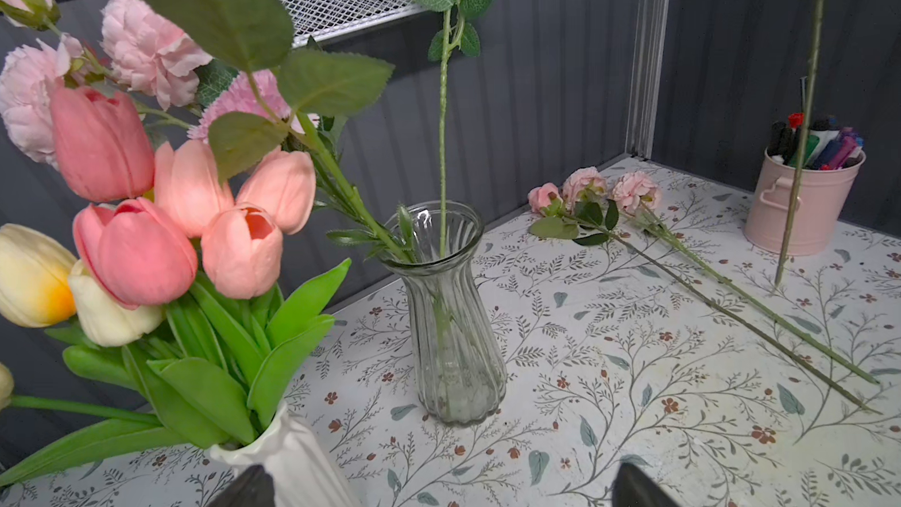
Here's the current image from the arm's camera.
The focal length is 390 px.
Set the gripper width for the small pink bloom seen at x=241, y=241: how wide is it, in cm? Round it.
4 cm.

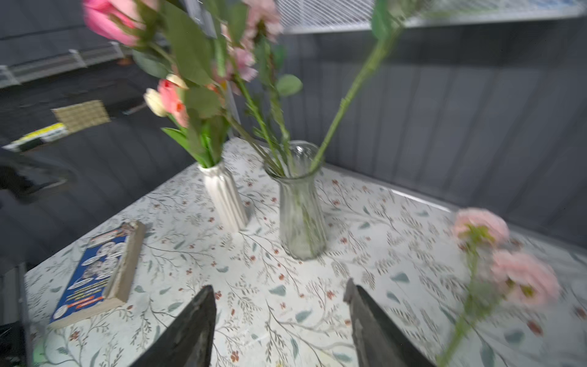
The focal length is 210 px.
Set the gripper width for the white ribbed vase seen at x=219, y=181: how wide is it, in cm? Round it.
5 cm.

